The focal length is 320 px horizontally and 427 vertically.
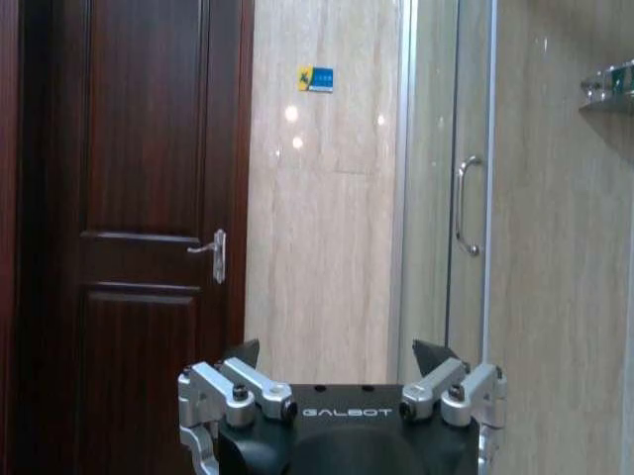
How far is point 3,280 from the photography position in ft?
3.439

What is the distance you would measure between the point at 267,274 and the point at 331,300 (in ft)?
0.751

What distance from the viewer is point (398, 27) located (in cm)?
113.9

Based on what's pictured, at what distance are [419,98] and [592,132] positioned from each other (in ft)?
2.119

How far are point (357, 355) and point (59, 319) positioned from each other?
1087 millimetres

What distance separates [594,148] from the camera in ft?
3.832

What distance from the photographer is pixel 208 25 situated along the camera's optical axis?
46.75 inches

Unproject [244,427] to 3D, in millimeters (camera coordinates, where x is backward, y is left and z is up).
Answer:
(-122, 30, -53)

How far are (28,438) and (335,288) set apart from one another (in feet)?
3.802

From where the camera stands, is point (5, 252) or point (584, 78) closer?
point (5, 252)

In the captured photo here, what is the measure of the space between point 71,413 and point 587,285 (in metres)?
1.919

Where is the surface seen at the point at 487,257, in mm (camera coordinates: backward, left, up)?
(-652, -335, -25)

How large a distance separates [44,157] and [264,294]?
0.873 metres

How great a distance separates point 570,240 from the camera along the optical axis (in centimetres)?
116.2

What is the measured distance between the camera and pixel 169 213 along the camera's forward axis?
3.910ft

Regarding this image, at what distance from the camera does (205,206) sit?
47.10 inches

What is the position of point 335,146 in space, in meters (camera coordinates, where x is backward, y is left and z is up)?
(-1.122, -0.046, 0.247)

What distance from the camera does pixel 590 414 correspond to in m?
1.161

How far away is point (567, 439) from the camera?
115.9 cm
